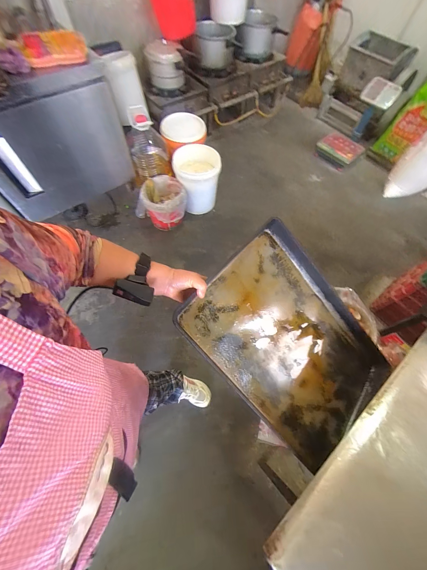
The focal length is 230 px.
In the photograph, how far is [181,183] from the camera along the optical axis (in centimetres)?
153.2

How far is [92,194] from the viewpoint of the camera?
1.585m

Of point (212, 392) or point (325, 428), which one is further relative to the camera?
point (212, 392)

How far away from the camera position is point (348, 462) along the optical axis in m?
0.476

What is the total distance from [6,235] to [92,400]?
0.191 meters

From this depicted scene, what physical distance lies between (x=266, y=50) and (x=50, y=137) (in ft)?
6.692

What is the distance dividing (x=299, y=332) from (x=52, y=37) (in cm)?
155.1

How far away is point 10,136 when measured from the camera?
3.617ft

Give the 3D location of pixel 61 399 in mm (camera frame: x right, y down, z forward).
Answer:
(-151, 114, 229)

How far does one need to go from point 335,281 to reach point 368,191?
3.485ft

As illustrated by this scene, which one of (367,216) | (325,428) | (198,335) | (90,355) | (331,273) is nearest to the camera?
(90,355)

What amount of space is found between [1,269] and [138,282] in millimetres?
238

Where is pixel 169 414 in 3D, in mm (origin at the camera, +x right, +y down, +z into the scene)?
(-217, 641, 1135)

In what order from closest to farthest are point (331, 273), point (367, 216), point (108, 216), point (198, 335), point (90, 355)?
point (90, 355) → point (198, 335) → point (331, 273) → point (108, 216) → point (367, 216)

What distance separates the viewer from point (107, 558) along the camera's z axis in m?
0.880

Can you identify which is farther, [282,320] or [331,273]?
[331,273]

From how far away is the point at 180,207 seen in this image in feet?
4.708

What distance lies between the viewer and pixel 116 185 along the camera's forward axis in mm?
1598

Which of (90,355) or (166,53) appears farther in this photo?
(166,53)

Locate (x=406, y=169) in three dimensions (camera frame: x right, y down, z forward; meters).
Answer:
(1.487, -0.890, 1.772)

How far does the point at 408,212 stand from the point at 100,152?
232.1cm

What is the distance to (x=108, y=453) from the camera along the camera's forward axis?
0.979 feet

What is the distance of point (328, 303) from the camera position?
684mm
